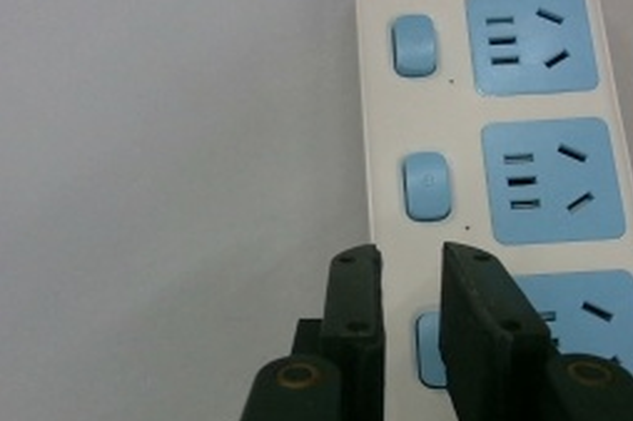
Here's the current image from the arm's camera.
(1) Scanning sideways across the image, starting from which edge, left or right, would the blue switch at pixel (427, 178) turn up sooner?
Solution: right
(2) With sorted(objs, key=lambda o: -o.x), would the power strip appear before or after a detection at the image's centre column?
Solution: before
